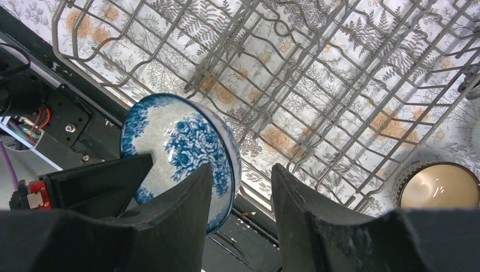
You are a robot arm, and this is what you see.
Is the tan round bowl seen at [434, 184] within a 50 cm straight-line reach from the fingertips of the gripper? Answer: yes
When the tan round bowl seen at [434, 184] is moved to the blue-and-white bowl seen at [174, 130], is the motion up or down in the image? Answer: up
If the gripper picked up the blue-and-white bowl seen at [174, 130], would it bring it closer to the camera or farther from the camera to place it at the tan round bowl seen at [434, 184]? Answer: farther
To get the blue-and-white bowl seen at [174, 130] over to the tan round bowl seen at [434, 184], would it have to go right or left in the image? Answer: right
